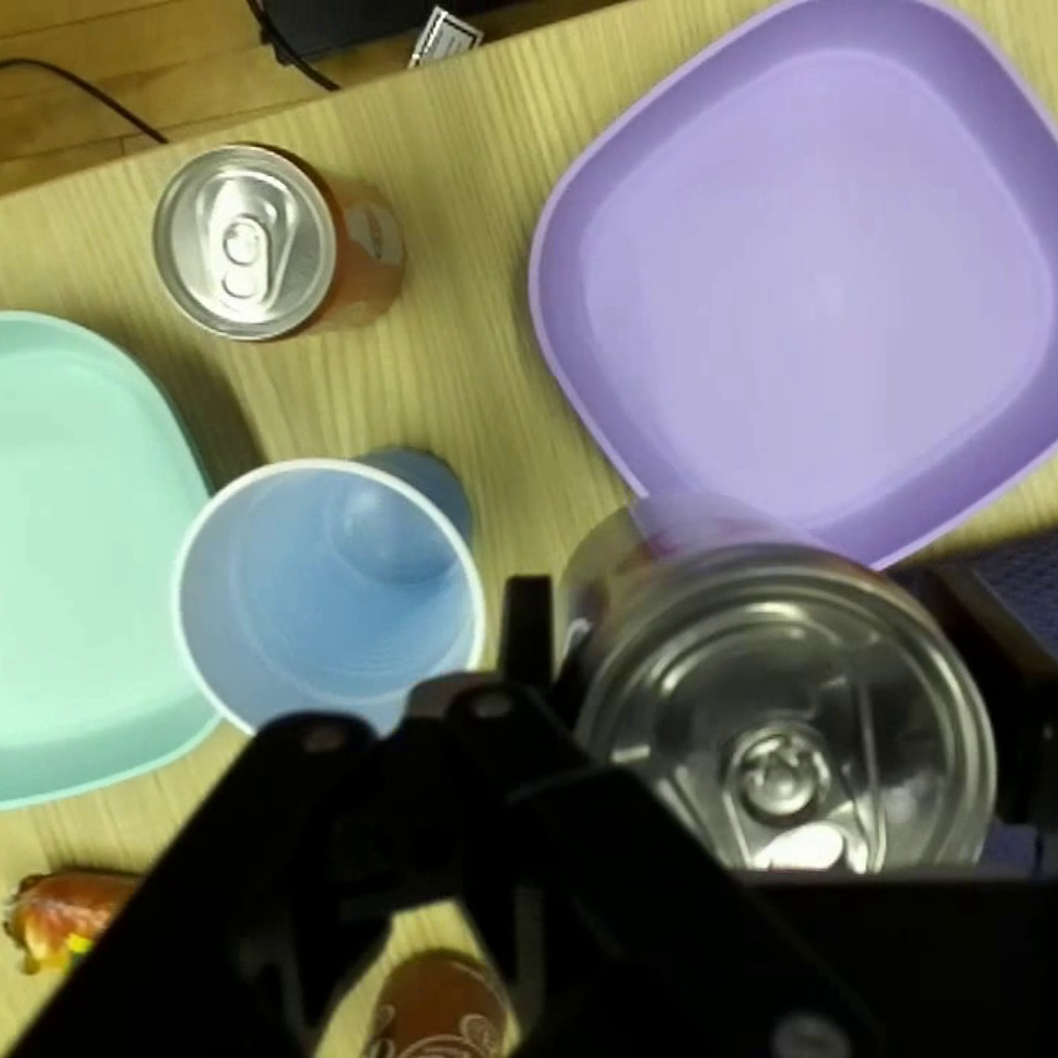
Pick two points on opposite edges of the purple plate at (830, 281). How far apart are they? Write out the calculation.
Physical size ≈ 18.3 cm
Edge pixels: (603, 447), (1054, 129)
Size in pixels = √((1054 - 603)² + (447 - 129)²) = 552 px
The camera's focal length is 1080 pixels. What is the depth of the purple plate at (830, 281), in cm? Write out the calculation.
Depth = focal length · physical size / size in pixels = 1080 · 18.3 / 552 = 35.8 cm
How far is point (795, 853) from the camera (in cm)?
14.5
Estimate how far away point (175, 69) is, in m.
1.081
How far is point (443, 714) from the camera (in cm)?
12.4
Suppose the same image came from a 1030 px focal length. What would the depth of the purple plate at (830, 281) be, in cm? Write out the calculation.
Depth = focal length · physical size / size in pixels = 1030 · 18.3 / 552 = 34.1 cm
